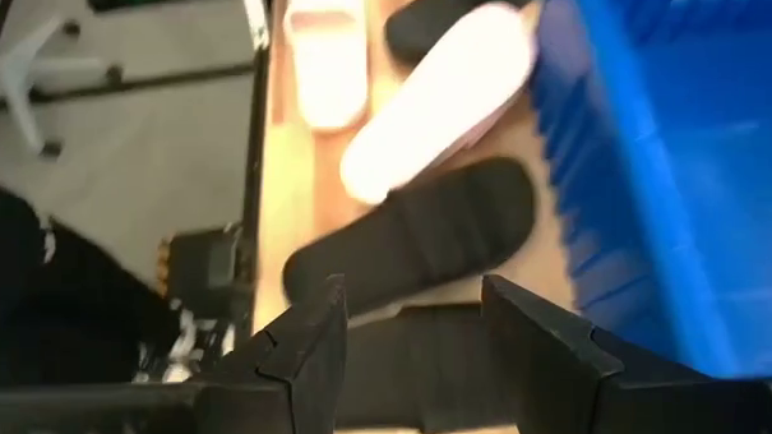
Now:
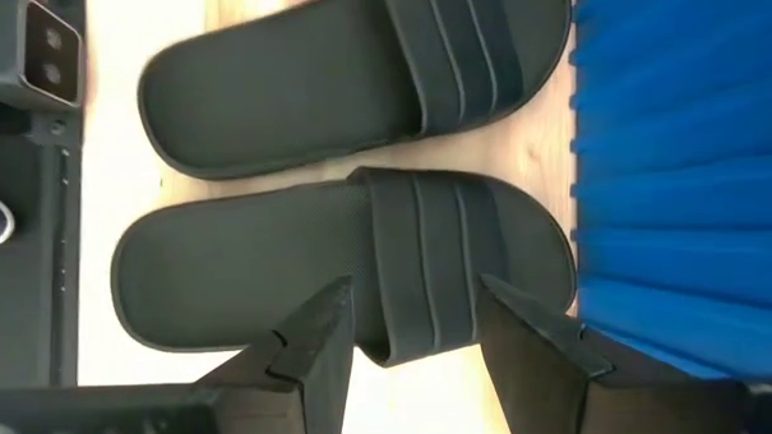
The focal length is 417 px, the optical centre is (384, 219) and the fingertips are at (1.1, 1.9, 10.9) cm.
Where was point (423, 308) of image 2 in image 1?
[447, 400]
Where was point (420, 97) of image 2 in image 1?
[431, 263]
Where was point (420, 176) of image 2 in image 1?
[439, 310]
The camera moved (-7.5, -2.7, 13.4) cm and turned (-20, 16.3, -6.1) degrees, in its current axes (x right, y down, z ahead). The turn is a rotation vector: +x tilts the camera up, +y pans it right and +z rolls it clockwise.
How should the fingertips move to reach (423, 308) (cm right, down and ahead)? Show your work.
In image 1: (447, 400)
Lens distortion: small
With the camera's turn undone = (447, 400) rotated by (20, -16.3, 6.1) degrees = (316, 243)
Parallax in x = 316 - 423 = -107 px
Pixels from centre = 316 - 384 = -68 px
Depth = (focal length × move right - pixels from centre × move ahead) / parallax = (417 × (-7.5) - (-68) × 13.4) / (-107) = (-3127.5 - (-911.2)) / (-107) = -2216.3 / (-107) = 20.7 cm
Right of the camera = (x - centre x) × depth / focal length = (423 - 384) × 20.7 / 417 = 1.9 cm
Down from the camera = (y - centre y) × depth / focal length = (308 - 219) × 20.7 / 417 = 4.4 cm
From the fingertips = (right, down, depth) - fingertips = (1.9, 4.4, 20.7) - (1.1, 1.9, 10.9) = (0.8, 2.5, 9.8) cm
Is that point where the fingertips would close? no
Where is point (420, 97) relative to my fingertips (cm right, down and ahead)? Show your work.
In image 1: (431, 263)
Lens distortion: small
With the camera's turn undone = (431, 263) rotated by (20, -16.3, 6.1) degrees = (313, 113)
Parallax in x = 313 - 420 = -107 px
Pixels from centre = 313 - 384 = -71 px
Depth = (focal length × move right - pixels from centre × move ahead) / parallax = (417 × (-7.5) - (-71) × 13.4) / (-107) = (-3127.5 - (-951.4)) / (-107) = -2176.1 / (-107) = 20.3 cm
Right of the camera = (x - centre x) × depth / focal length = (420 - 384) × 20.3 / 417 = 1.8 cm
Down from the camera = (y - centre y) × depth / focal length = (97 - 219) × 20.3 / 417 = -5.9 cm
From the fingertips = (right, down, depth) - fingertips = (1.8, -5.9, 20.3) - (1.1, 1.9, 10.9) = (0.7, -7.8, 9.4) cm
Is that point where the fingertips would close? no
